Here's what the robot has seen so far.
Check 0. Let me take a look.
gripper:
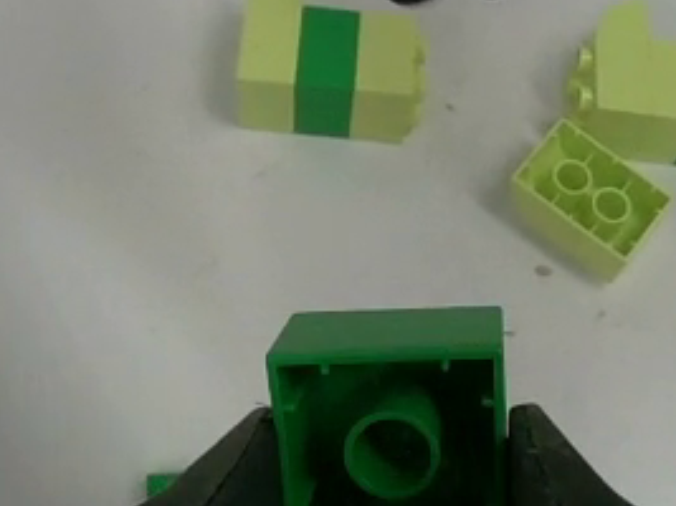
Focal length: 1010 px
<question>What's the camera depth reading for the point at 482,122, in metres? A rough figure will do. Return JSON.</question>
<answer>{"answer_m": 0.36}</answer>
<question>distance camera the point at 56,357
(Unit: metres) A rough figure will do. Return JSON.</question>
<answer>{"answer_m": 0.32}</answer>
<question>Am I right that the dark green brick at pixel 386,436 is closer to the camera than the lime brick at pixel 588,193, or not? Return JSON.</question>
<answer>{"answer": true}</answer>
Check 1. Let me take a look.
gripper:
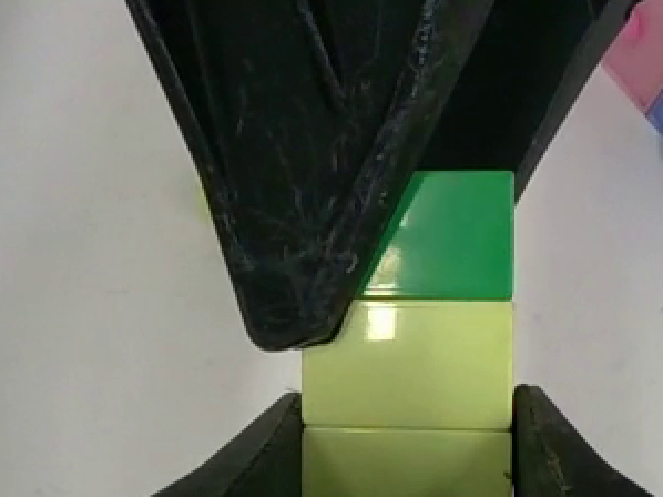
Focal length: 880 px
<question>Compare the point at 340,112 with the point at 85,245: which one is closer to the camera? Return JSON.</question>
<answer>{"answer": "point at 340,112"}</answer>
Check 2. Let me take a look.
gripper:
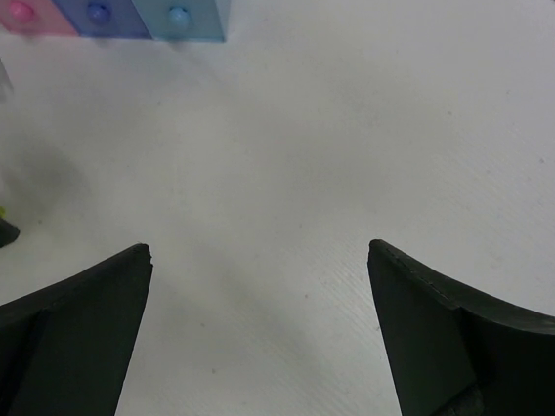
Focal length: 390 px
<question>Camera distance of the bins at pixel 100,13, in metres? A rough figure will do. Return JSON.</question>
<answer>{"answer_m": 0.33}</answer>
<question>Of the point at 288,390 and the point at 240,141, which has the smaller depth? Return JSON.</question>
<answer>{"answer": "point at 288,390"}</answer>
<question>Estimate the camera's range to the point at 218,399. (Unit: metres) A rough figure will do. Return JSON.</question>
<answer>{"answer_m": 0.29}</answer>
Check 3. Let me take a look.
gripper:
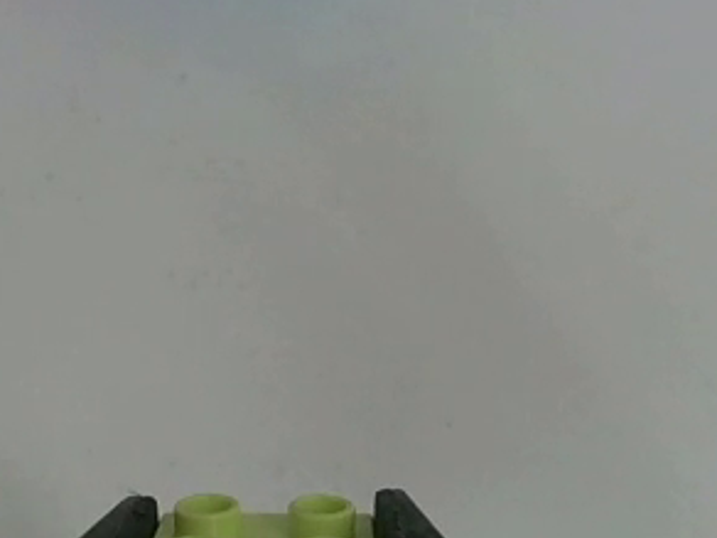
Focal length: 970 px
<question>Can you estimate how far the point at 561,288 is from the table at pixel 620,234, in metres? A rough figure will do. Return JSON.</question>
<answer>{"answer_m": 0.04}</answer>
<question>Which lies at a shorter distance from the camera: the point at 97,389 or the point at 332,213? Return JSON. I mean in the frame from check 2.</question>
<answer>{"answer": "point at 97,389"}</answer>
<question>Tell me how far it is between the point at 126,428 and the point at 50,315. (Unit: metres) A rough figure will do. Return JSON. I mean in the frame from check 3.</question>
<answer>{"answer_m": 0.05}</answer>
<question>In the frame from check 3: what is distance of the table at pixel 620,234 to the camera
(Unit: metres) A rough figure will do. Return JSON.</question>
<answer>{"answer_m": 0.39}</answer>
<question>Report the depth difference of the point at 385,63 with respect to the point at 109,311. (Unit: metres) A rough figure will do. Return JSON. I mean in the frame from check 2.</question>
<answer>{"answer_m": 0.24}</answer>
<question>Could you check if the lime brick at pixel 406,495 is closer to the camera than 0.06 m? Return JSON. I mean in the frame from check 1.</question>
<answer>{"answer": false}</answer>
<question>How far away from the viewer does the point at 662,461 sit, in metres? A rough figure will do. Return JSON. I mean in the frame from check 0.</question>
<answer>{"answer_m": 0.31}</answer>
